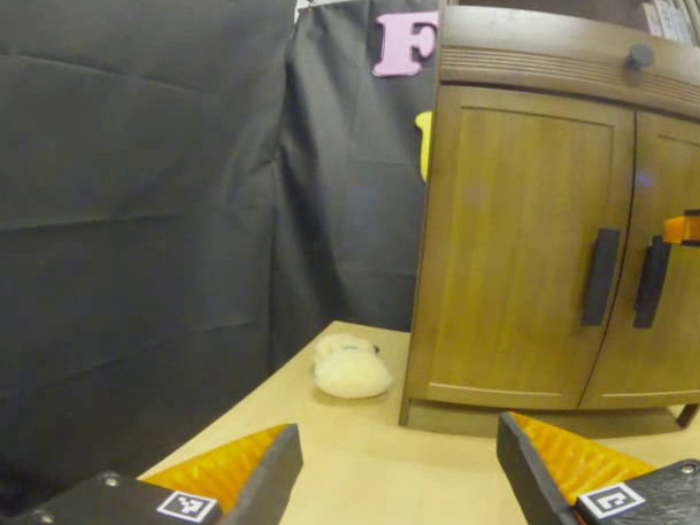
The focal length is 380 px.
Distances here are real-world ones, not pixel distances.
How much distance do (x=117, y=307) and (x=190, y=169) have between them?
0.496 m

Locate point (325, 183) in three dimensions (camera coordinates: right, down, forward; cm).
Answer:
(-9.2, -32.8, 131.5)

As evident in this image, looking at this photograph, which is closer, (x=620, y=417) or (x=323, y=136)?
(x=620, y=417)

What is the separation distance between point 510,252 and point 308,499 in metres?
0.469

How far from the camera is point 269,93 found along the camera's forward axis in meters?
1.268

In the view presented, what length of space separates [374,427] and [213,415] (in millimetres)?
800

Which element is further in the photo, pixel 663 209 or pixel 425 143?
pixel 425 143

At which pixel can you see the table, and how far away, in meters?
(398, 508), 0.377 meters

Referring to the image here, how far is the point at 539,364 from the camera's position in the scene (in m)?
0.478

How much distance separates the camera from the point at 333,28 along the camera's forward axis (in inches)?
50.49

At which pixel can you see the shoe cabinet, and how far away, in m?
[570, 244], 0.425 m

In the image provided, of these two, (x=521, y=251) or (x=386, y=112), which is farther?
(x=386, y=112)

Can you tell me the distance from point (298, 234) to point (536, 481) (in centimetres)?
131.4

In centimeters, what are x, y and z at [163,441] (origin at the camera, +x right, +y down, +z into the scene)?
(-60.3, 65.1, 92.8)

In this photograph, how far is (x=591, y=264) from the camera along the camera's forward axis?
41.8 centimetres

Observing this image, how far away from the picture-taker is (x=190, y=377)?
105.4 cm

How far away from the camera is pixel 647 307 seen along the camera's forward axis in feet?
1.243

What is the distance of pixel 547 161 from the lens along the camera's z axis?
1.343 feet

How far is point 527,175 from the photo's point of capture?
42.2 centimetres
